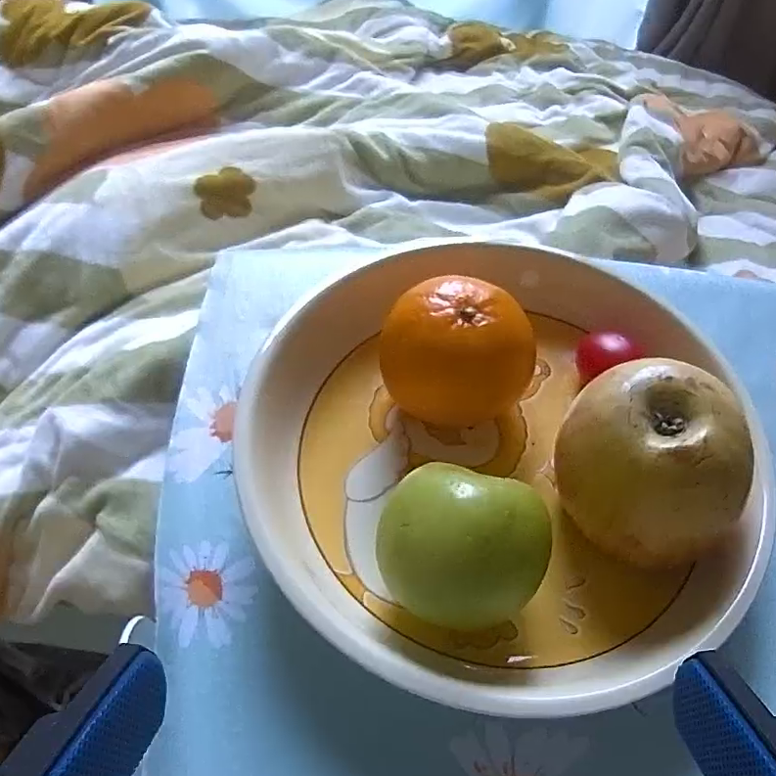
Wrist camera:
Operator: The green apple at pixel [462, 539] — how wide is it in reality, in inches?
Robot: ~2.0 inches
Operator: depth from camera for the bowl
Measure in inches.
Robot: ~9.0 inches
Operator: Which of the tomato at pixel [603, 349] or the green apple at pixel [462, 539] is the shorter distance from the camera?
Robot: the green apple
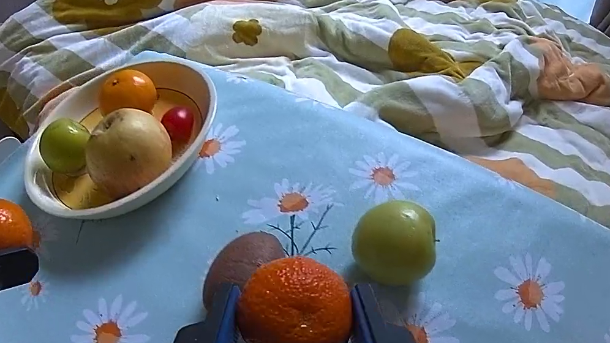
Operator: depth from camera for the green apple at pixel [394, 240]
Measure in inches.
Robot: ~8.4 inches
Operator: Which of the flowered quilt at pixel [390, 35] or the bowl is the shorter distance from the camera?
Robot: the bowl
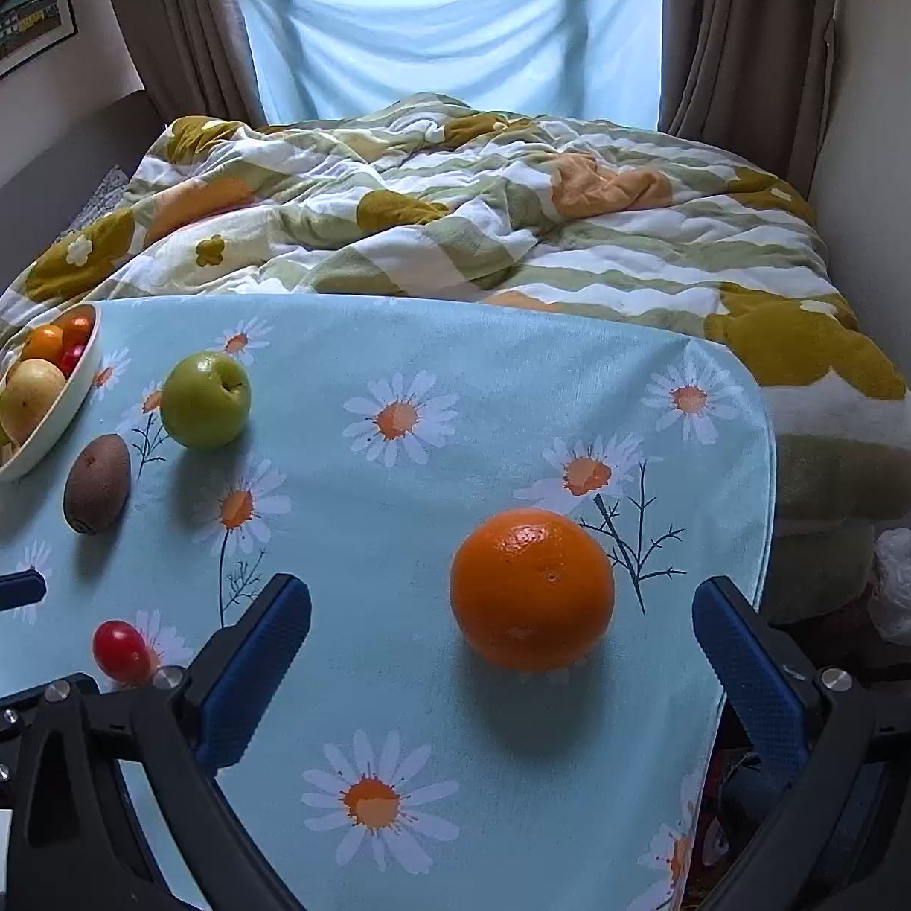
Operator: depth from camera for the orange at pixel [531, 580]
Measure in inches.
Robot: ~5.5 inches
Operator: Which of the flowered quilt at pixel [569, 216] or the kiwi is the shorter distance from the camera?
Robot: the kiwi
